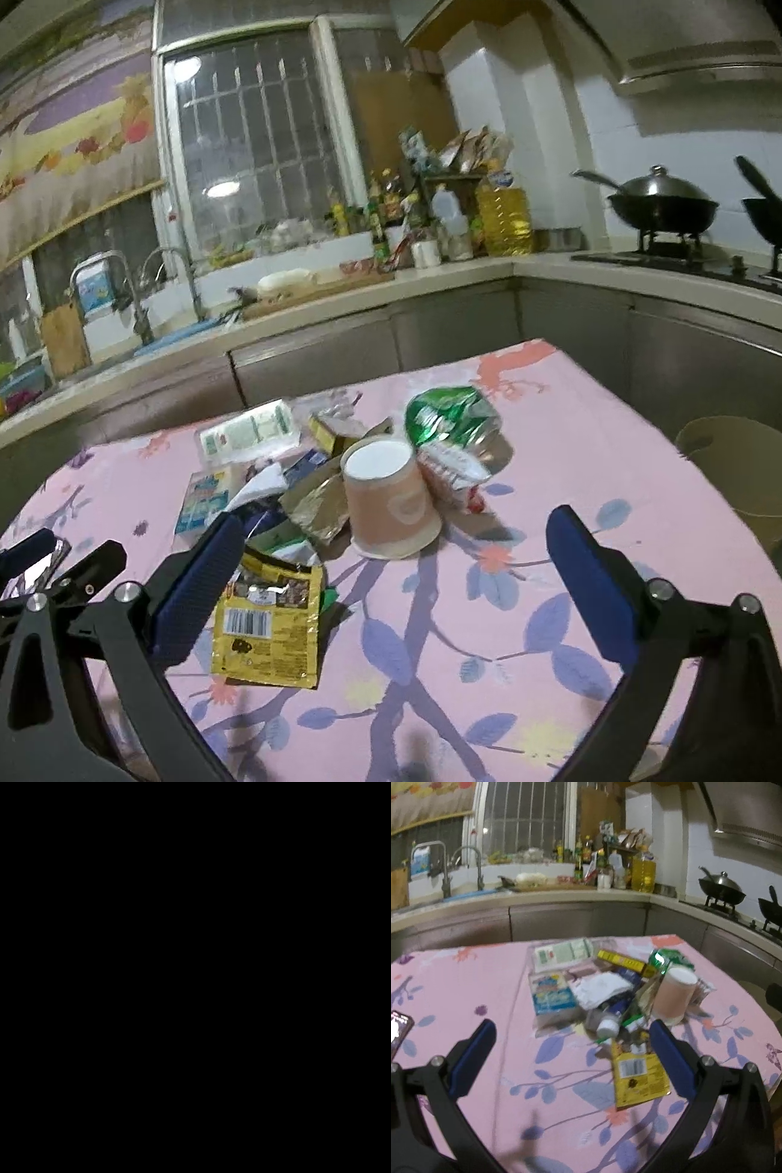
The white-green flat pack at (561, 954) lies at a distance from pixel (607, 846) of about 112 cm.
Relative to the camera, the white-green flat pack at (561, 954) sits at a depth of 35 cm.
The camera is separated from pixel (607, 846) by 104 cm.
Of pixel (619, 865) and the blue-white packet at (552, 997), nearest the camera position is the blue-white packet at (552, 997).
Comparing the white cap at (609, 1022) with the long yellow box at (621, 961), the nearer to the camera is the white cap.
Of the crumpled white tissue at (601, 990) and pixel (640, 862), nearest the camera position is the crumpled white tissue at (601, 990).
In this image, the depth of the table at (455, 974) is roughly 35 cm.
As far as I can tell, pixel (598, 878) is 103 cm from the camera.
